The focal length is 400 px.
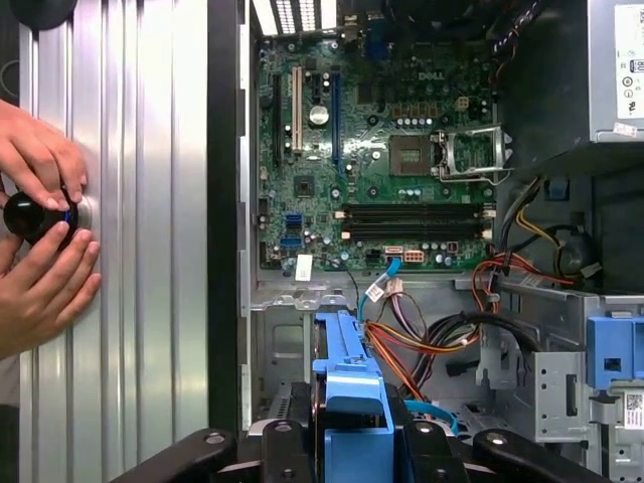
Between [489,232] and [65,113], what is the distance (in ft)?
1.55

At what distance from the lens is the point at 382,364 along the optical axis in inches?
16.78

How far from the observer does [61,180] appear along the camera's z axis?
1.349 feet

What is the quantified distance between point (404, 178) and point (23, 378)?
470 mm

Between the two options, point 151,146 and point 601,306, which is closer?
point 601,306

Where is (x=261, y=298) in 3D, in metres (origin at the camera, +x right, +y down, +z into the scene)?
(-0.049, 0.041, 0.320)

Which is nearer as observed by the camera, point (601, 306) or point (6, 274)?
point (601, 306)

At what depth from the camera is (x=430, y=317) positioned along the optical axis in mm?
423

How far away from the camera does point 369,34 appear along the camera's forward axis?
1.294 ft

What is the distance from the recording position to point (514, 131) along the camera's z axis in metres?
0.38

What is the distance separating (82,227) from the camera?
0.43 metres

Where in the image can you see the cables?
(408, 347)

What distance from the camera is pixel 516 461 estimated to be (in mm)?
96

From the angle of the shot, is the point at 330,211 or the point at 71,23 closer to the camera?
the point at 330,211

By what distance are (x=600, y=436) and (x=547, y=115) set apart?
9.50 inches

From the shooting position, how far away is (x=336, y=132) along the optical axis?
413 millimetres

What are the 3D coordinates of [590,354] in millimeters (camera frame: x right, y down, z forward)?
(177, 71, 260)

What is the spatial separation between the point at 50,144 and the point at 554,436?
1.676ft

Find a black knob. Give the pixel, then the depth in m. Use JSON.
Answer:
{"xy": [30, 216], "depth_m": 0.391}
